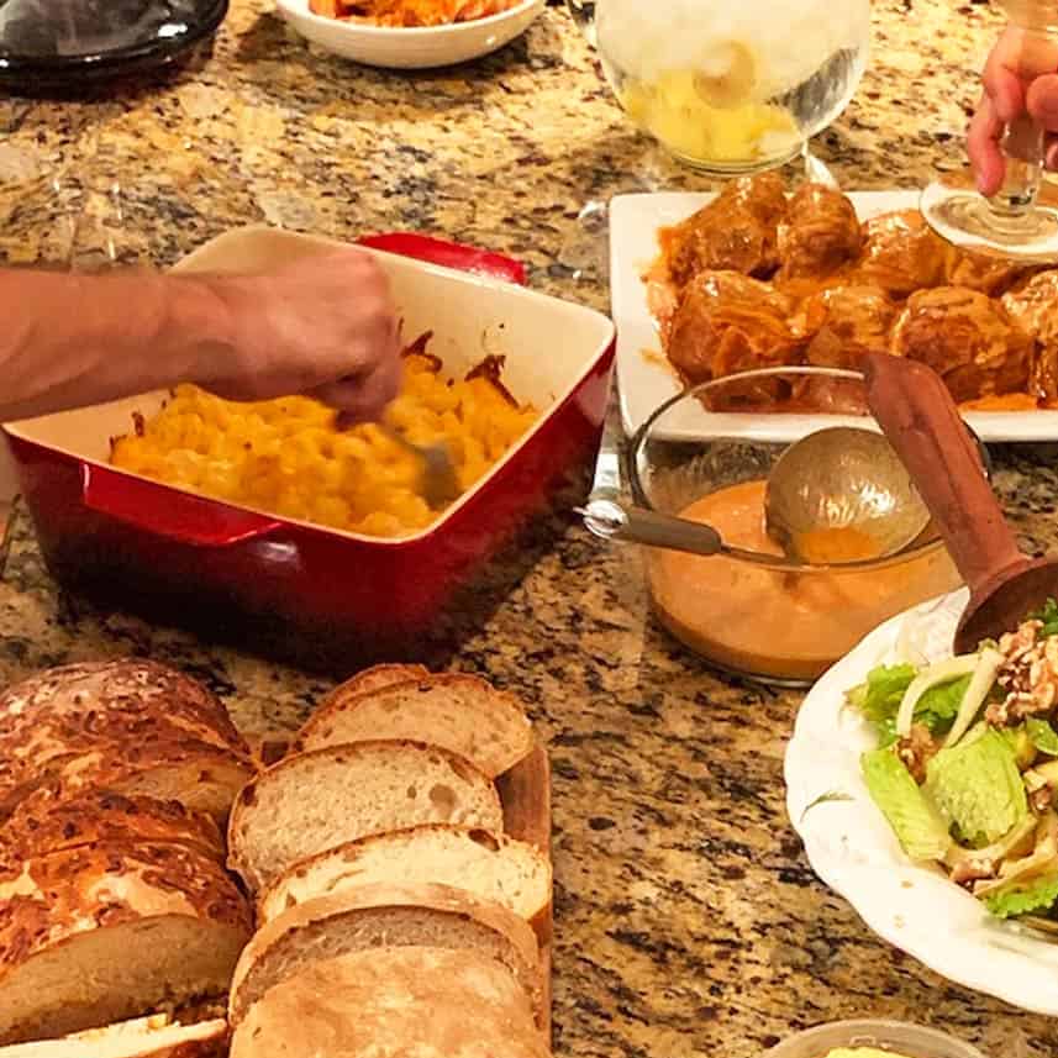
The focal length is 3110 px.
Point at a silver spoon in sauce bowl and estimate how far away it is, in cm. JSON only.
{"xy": [801, 506], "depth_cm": 156.0}
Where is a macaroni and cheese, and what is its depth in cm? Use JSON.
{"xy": [324, 453], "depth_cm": 158.1}
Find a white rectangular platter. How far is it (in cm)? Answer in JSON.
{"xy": [988, 425], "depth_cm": 168.1}
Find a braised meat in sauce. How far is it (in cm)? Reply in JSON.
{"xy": [926, 309], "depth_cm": 169.4}
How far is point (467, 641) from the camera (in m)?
1.579
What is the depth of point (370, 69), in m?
2.067
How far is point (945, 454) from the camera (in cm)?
148.3
